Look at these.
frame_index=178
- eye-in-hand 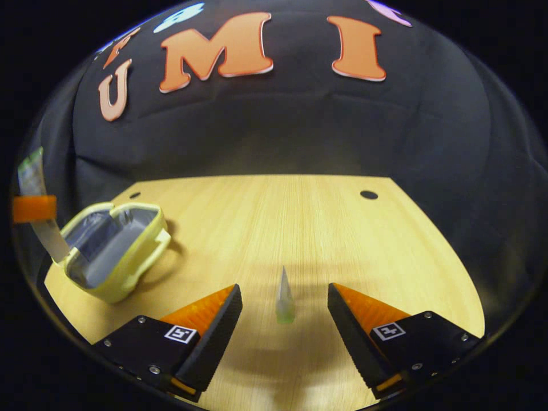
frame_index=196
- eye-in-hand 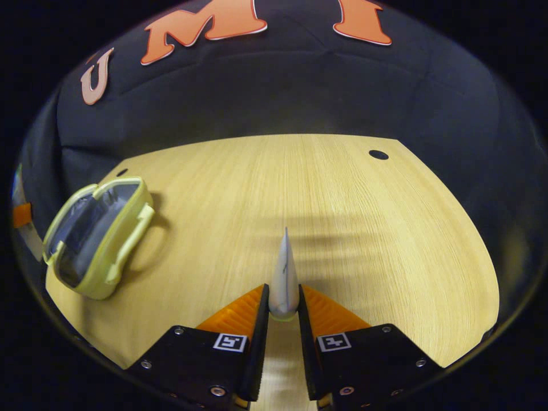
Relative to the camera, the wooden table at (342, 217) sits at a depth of 0.273 m.
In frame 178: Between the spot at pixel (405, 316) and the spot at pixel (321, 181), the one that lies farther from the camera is the spot at pixel (321, 181).
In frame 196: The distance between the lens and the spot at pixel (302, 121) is 0.479 m.
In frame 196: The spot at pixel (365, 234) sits 0.244 m from the camera.
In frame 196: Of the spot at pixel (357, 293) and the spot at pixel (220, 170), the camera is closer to the spot at pixel (357, 293).
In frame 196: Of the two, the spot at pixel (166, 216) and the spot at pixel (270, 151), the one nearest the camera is the spot at pixel (166, 216).
